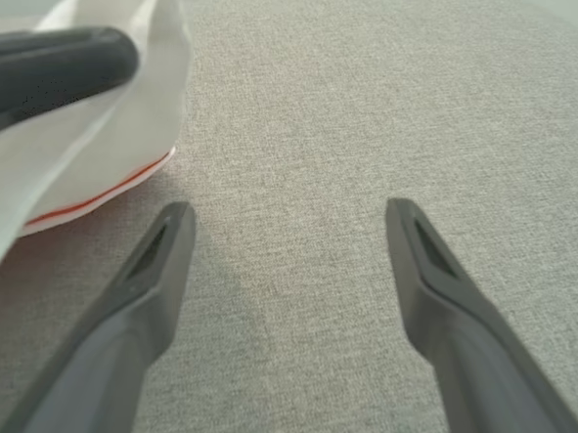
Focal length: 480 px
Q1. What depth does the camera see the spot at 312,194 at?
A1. About 0.226 meters from the camera.

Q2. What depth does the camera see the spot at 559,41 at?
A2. About 0.352 meters from the camera.

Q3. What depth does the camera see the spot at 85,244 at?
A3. About 0.201 meters from the camera.

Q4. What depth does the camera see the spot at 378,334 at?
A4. About 0.181 meters from the camera.

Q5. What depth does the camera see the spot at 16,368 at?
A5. About 0.168 meters from the camera.

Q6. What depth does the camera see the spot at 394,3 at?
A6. About 0.393 meters from the camera.

